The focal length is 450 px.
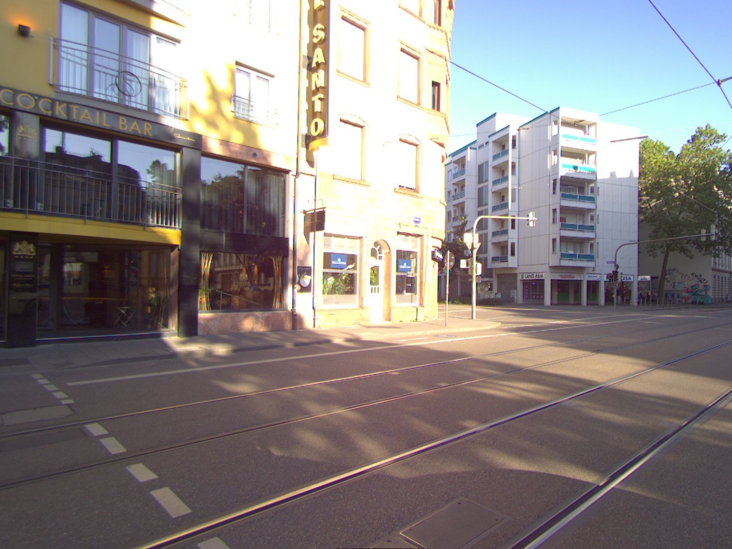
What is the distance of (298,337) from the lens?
11854mm

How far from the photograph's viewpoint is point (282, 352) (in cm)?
997

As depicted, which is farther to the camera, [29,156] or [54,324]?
[54,324]

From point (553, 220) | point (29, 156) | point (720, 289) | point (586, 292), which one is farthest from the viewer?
point (720, 289)

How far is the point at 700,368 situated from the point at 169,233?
1229cm

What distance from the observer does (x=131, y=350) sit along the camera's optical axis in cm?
947

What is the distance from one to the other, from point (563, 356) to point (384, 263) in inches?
360

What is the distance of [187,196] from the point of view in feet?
40.2

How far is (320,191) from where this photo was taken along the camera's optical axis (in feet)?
50.4

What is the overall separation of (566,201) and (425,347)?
123ft

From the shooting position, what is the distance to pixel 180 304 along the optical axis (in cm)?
1225

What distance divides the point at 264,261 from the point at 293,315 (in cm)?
257

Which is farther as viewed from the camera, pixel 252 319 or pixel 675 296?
pixel 675 296

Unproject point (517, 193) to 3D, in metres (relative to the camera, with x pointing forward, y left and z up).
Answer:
(47.48, -16.15, 8.26)

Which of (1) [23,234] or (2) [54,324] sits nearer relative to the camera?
(1) [23,234]

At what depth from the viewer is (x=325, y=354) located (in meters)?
9.68

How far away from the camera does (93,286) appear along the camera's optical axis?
687 inches

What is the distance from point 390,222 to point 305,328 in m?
6.05

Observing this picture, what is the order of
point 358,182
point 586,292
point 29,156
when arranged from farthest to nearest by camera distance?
point 586,292
point 358,182
point 29,156

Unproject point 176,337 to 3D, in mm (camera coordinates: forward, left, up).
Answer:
(11565, 4784, -1538)

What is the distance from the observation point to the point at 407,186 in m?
18.6

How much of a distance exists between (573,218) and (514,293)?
9.38 meters

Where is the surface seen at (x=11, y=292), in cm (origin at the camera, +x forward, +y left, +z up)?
(994, 758, -36)
